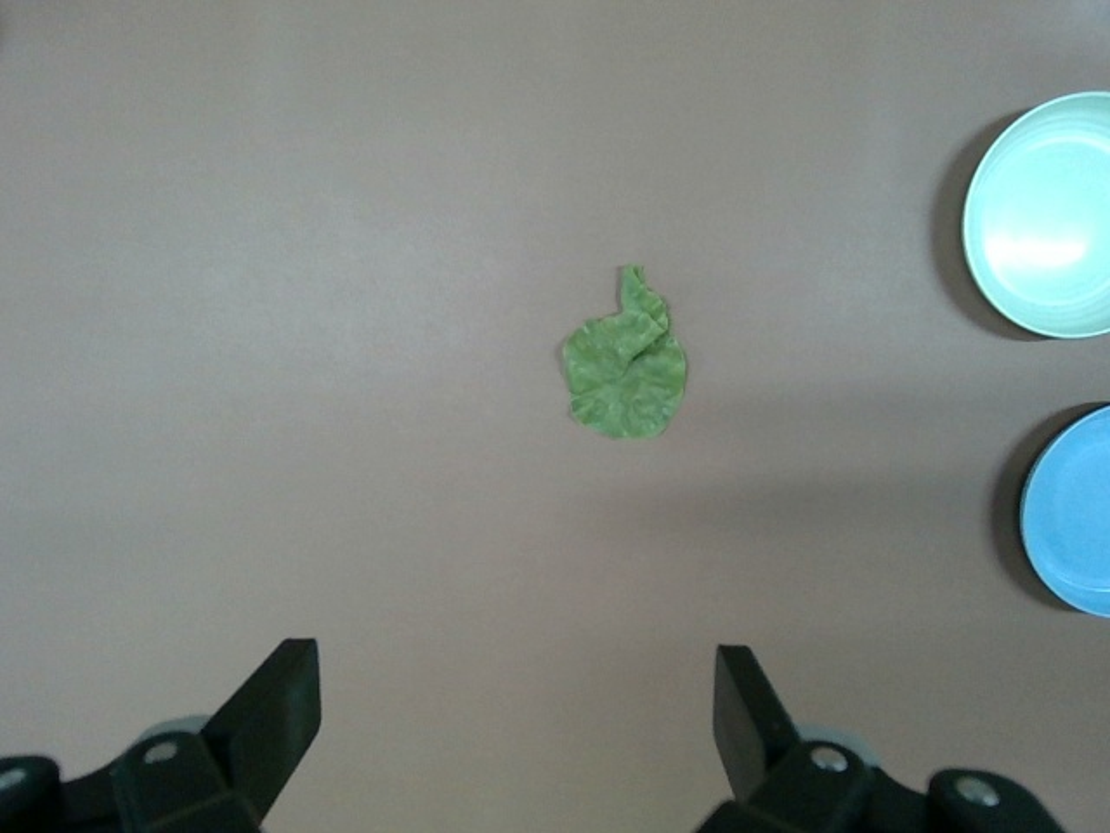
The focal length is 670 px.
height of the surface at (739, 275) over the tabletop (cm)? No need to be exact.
About 0 cm
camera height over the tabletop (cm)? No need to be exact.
About 60 cm
